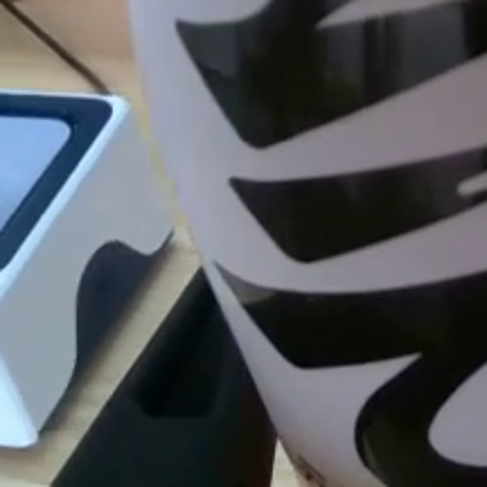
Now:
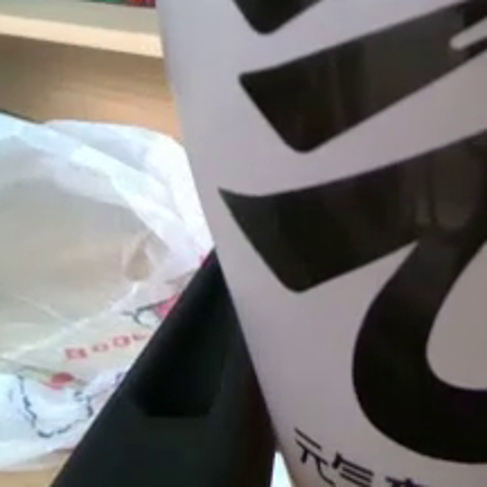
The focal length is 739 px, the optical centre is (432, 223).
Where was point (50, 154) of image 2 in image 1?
out of view
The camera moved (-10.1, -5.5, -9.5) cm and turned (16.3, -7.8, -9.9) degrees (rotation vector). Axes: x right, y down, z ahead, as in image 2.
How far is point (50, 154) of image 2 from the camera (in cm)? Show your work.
Match in image 1: out of view, so can't triangulate
Depth by eye ≈ 54.9 cm
